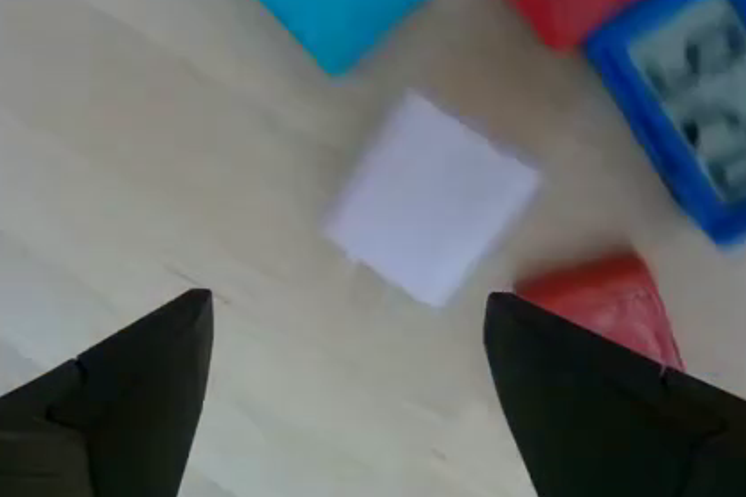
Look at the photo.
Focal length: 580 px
Query: The red block @ [608, 303] is fixed in place; which horizontal direction should the pale pink square @ [433, 221] be shifted to reach it?
Result: right
Query: do the fingertips overshoot the red block @ [608, 303] when the gripper goes 3in forward?
Result: yes
Query: The pale pink square @ [433, 221] stays where it is. Does the red block @ [608, 303] need to move up or down in the image to get there?
Result: up
